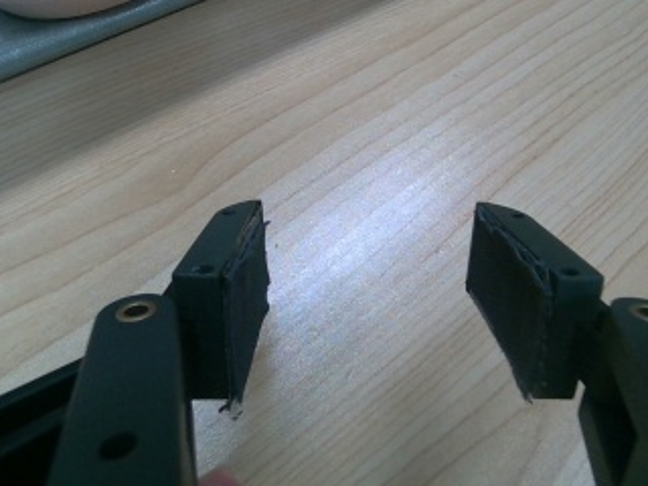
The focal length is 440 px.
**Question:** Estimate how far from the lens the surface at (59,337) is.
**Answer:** 12.4 cm.

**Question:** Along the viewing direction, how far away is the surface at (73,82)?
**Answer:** 16.4 cm.

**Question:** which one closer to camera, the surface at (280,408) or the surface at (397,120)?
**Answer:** The surface at (280,408).

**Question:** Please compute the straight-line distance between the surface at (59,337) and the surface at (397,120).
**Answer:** 13.4 cm.

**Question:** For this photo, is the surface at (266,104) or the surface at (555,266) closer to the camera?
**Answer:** The surface at (555,266).

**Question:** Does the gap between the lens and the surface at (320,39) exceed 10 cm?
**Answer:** Yes.

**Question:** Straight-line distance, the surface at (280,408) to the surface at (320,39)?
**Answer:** 14.7 cm.

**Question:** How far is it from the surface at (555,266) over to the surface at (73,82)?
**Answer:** 17.2 cm.

